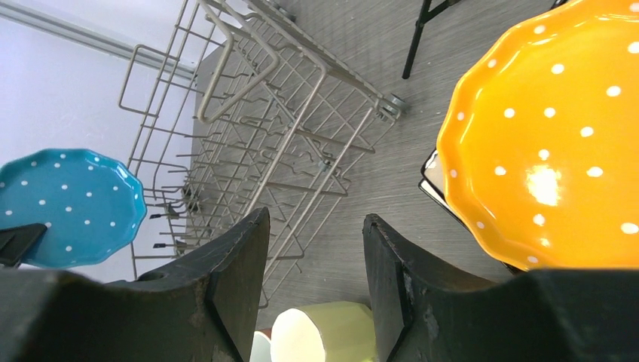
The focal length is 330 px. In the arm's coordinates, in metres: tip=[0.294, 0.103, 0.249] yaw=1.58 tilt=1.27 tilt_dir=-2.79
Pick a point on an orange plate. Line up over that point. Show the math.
Orange plate: pixel (550, 143)
Spot straight below the gripper: (468, 238)
Gap right in the image ≈ 0.064 m
Gap up in the image ≈ 0.065 m
Image right, in the arm's axes = (cos(yaw), sin(yaw)) = (cos(1.58), sin(1.58)) = (-0.009, 1.000)
Image up, in the arm's axes = (-sin(yaw), cos(yaw)) = (-1.000, -0.009)
Move = gap right × image right + gap up × image up = 0.064 × (-0.009, 1.000) + 0.065 × (-1.000, -0.009) = (-0.066, 0.063) m
Goal = tip + move = (0.294, 0.103) + (-0.066, 0.063) = (0.228, 0.166) m
Length of the move = √((-0.066)² + 0.063²) = 0.091 m
Lined up already (within 0.02 m)? 0.091 ≥ 0.02, so no
